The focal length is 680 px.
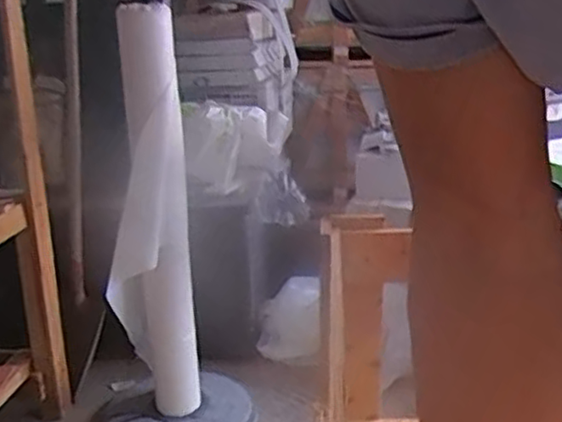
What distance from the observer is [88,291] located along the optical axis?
2102 millimetres

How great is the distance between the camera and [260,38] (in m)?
2.837

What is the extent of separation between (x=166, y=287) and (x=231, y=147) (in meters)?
0.584

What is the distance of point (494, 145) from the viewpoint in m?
0.312

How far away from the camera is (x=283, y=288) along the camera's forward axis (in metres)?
2.366

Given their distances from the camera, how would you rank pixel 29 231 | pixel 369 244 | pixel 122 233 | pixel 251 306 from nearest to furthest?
pixel 369 244
pixel 122 233
pixel 29 231
pixel 251 306

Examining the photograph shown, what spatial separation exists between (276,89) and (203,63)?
420 mm

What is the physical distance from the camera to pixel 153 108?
1.599 m

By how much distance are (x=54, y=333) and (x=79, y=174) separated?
472 mm

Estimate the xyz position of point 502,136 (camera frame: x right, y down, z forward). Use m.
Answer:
(0.103, -0.035, 0.312)

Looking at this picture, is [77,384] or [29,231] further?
[77,384]

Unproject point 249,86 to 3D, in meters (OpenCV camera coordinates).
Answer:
(-0.125, -0.496, 2.690)

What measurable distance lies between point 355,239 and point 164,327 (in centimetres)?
102.0

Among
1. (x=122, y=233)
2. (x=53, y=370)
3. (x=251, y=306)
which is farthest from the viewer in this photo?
(x=251, y=306)

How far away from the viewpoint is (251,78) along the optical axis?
8.982 feet

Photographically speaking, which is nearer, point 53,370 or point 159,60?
point 159,60

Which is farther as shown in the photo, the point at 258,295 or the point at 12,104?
the point at 258,295

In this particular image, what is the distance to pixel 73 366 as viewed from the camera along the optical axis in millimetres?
2060

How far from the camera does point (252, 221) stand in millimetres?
2203

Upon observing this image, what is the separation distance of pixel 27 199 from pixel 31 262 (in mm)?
177

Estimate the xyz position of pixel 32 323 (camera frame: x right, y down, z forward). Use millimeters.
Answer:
(-678, 308, 1865)

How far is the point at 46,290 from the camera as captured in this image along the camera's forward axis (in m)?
1.886

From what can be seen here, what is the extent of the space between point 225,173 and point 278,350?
592mm
